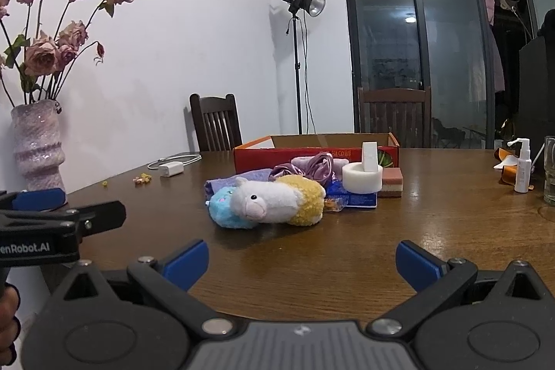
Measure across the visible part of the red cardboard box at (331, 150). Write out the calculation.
Actual span ~ 32.1 cm
Edges: (233, 155), (398, 148)
Span in the image = sqrt((398 - 233)**2 + (155 - 148)**2) = 165 px
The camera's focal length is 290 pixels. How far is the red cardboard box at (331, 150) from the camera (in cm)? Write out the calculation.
Depth = focal length * actual span / span in the image = 290 * 32.1 / 165 = 56.4 cm
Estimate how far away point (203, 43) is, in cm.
120.6
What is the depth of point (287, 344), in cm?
5.0
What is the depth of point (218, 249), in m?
0.312
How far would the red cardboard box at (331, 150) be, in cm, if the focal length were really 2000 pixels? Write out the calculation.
Depth = focal length * actual span / span in the image = 2000 * 32.1 / 165 = 389.1 cm
